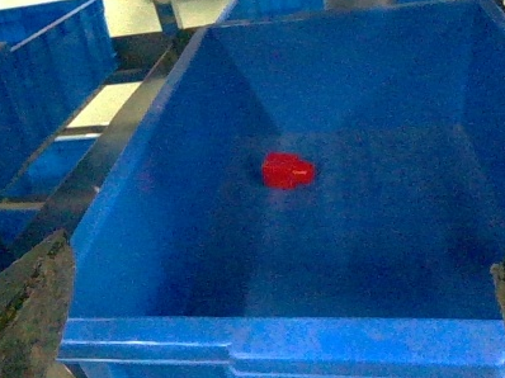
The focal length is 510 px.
How far do you have to raise or lower the gripper, in its own frame, to point straight at the deep blue crate in cm?
=> 12.3 cm down
Project the fingertip-to-deep blue crate vector onto the approach axis: how long is it in cm?
=> 7.5 cm
Relative to my fingertips, how far to the side is the deep blue crate in cm?
=> 3.2 cm right
